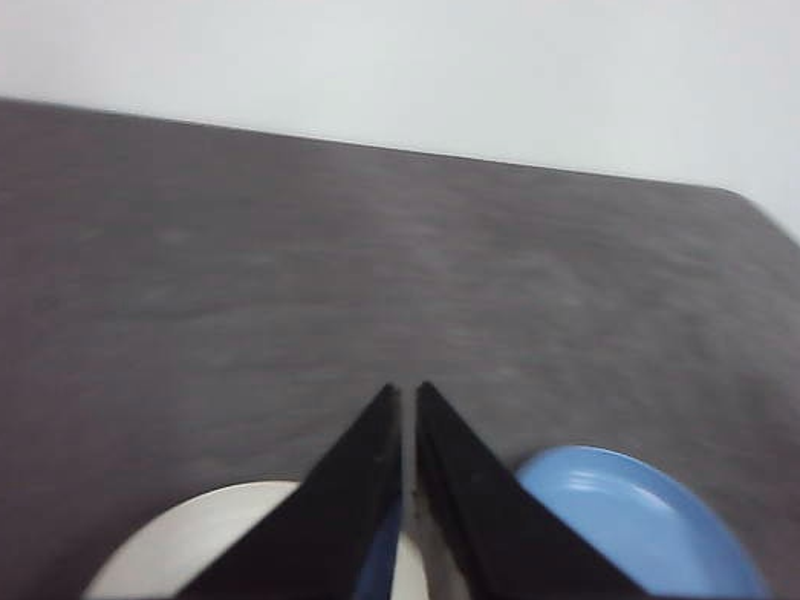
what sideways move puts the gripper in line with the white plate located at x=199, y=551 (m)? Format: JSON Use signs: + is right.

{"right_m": -0.12}

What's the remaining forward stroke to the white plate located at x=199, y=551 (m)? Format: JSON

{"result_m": 0.21}

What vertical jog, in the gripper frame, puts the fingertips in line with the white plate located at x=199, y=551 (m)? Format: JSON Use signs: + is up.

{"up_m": -0.24}

